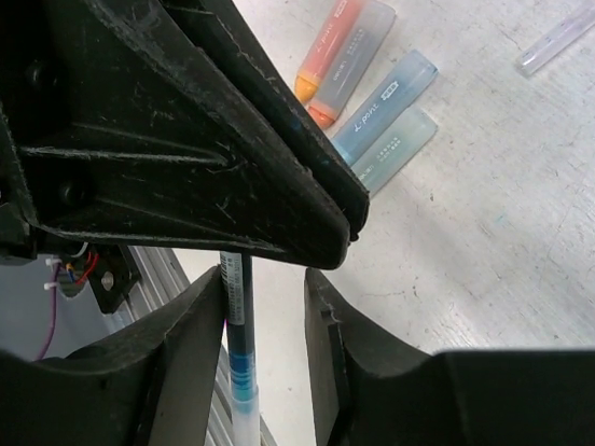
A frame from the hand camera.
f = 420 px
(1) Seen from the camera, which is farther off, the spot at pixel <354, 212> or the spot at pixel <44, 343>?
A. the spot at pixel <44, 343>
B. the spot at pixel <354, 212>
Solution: A. the spot at pixel <44, 343>
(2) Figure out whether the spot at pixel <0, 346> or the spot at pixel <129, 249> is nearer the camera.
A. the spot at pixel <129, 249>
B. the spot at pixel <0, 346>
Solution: A. the spot at pixel <129, 249>
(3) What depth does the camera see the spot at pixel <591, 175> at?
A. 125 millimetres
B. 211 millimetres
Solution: B. 211 millimetres
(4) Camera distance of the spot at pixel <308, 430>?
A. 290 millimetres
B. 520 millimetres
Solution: A. 290 millimetres
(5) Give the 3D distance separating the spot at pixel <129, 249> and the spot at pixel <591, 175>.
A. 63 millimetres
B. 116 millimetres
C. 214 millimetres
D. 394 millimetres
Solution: D. 394 millimetres
